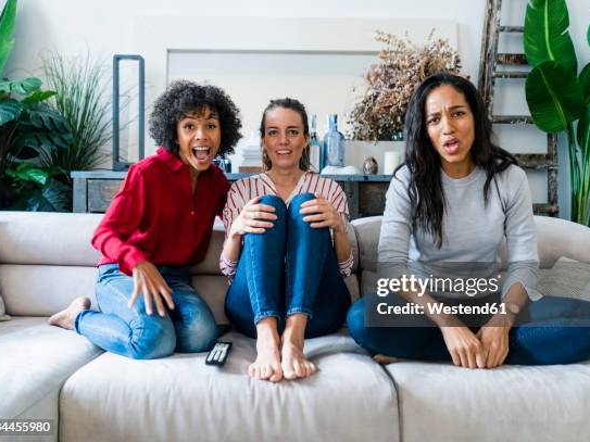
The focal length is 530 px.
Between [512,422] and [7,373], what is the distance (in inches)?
41.5

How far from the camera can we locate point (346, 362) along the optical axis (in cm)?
121

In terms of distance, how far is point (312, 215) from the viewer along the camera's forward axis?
1.32 meters

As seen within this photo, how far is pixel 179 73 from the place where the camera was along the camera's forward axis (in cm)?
284

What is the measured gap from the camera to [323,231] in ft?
4.36

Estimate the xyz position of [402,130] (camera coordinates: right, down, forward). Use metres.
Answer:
(0.55, -0.46, 2.70)

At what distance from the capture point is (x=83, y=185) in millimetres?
2445

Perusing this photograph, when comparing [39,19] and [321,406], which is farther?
[39,19]

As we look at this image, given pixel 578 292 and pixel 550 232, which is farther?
pixel 550 232

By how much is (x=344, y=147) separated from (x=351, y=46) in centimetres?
58

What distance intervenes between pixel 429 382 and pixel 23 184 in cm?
236

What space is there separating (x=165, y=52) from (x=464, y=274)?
6.88 ft

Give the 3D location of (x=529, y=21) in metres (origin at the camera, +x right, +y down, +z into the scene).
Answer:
(1.19, -1.01, 2.64)

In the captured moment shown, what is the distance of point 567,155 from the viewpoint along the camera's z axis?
114 inches

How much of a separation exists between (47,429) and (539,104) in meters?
2.45

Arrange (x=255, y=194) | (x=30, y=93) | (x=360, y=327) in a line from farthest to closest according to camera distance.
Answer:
(x=30, y=93), (x=255, y=194), (x=360, y=327)

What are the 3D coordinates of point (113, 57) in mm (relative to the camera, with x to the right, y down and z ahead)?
(-932, -844, 2727)

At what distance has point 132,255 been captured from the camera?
137cm

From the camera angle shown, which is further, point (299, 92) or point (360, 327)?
point (299, 92)

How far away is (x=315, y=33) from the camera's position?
2.81m

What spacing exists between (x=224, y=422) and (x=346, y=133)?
1.98 metres

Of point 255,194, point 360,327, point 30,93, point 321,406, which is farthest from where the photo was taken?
point 30,93

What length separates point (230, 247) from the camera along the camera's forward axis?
4.72ft
